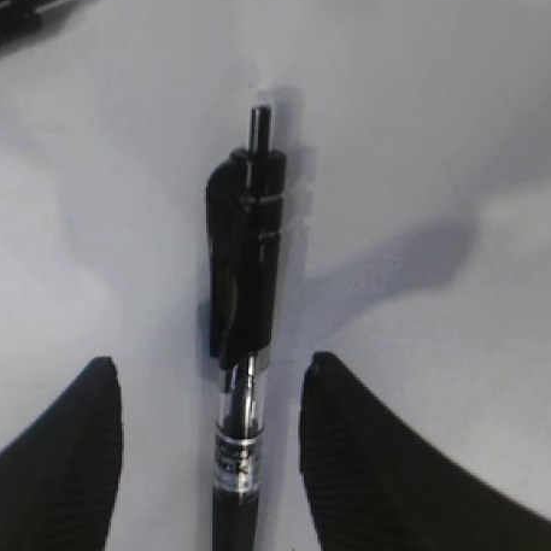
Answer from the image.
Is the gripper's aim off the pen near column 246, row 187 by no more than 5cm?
Yes.
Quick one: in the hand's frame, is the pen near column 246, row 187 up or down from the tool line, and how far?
Up 3.6cm.
